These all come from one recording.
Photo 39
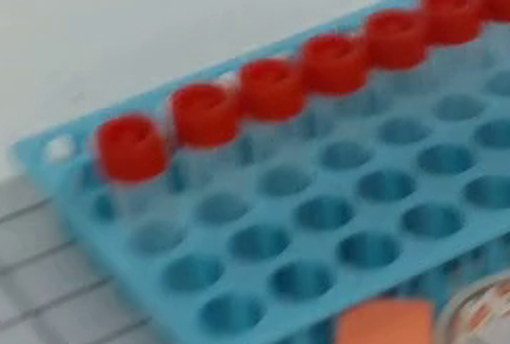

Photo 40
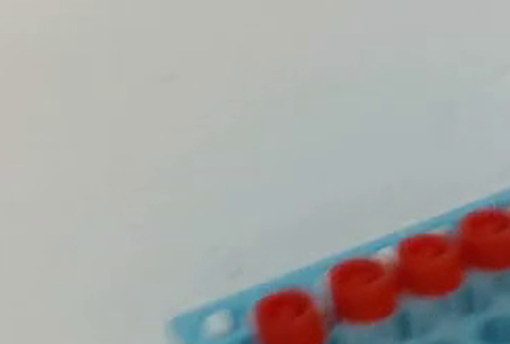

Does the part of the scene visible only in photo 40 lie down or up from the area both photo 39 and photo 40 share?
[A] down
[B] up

B

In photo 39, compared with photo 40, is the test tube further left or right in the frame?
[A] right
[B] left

B

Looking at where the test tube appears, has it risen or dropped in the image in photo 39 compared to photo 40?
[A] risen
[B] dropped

A

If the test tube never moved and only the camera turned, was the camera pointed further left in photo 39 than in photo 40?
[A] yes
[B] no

B

